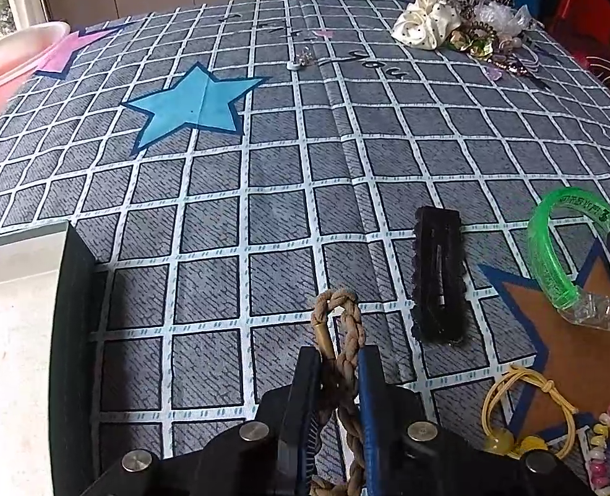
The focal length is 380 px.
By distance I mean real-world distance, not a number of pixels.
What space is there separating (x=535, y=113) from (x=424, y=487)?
347 mm

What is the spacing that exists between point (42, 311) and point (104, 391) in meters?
0.07

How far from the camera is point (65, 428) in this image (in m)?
0.12

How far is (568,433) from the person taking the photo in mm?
133

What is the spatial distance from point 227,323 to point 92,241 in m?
0.11

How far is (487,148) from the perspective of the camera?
258 millimetres

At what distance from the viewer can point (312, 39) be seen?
1.202ft

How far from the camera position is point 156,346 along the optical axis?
171mm

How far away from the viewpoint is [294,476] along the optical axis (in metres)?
0.06

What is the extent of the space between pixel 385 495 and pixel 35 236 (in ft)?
0.69

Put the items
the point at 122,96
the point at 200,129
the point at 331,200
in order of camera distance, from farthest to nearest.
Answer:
the point at 122,96, the point at 200,129, the point at 331,200

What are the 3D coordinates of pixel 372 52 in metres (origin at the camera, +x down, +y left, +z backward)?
(-0.198, -0.064, -0.346)

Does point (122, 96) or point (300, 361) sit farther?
point (122, 96)

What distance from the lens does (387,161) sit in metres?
0.24

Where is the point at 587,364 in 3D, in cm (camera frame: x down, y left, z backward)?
(6.3, -15.1, -15.8)

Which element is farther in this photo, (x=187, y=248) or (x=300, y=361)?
(x=187, y=248)

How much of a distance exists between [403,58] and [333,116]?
0.435 ft

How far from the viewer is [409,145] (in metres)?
0.26

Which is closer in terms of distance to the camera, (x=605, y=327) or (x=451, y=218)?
(x=605, y=327)

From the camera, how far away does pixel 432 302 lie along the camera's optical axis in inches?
7.02

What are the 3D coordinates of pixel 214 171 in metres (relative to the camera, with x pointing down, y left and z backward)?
(-0.049, 0.059, -0.240)

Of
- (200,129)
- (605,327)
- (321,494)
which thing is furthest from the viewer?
(200,129)

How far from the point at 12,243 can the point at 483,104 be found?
37.1cm
